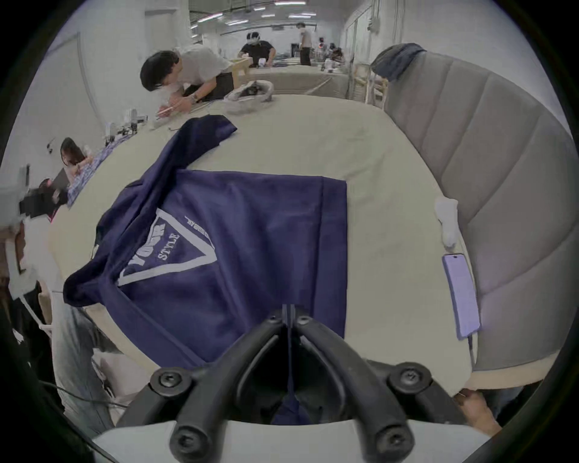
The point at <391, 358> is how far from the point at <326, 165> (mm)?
384 millimeters
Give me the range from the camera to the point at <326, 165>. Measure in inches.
14.3 inches
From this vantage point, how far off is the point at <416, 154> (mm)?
420 millimeters
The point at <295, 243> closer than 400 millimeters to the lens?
yes
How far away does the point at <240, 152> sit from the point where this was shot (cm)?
39.9 centimeters
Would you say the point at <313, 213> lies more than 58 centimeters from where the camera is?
no
